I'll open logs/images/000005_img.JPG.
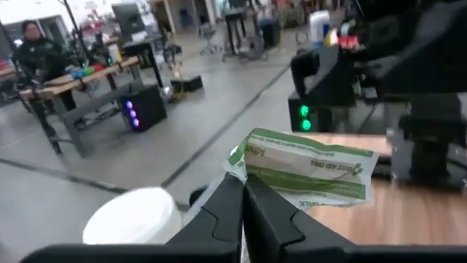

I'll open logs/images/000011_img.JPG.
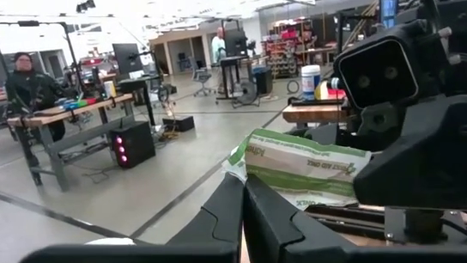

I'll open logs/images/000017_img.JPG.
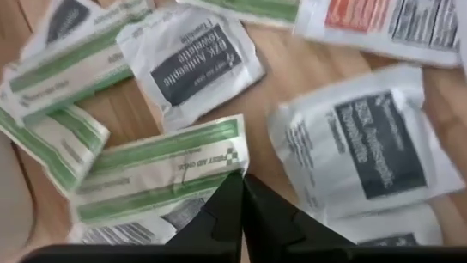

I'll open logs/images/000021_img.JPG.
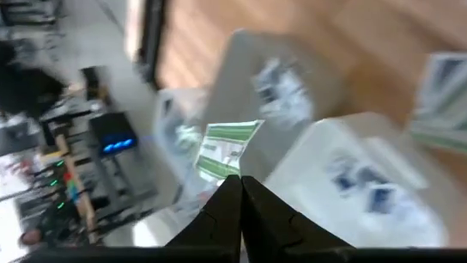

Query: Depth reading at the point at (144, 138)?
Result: 3.33 m
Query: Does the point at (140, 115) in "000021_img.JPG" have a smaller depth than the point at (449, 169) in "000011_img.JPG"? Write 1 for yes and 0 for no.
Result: 0
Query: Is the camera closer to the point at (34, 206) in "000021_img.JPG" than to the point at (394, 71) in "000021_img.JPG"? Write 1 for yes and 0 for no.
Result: 0
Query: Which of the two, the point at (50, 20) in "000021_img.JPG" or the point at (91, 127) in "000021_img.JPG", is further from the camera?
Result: The point at (50, 20) in "000021_img.JPG"
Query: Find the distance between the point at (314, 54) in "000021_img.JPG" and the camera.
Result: 0.33 m
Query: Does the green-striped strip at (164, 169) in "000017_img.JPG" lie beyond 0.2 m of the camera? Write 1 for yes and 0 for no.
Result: 0
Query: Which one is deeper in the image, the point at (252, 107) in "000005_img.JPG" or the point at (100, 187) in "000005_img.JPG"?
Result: The point at (252, 107) in "000005_img.JPG"
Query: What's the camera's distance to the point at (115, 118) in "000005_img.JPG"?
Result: 4.05 m
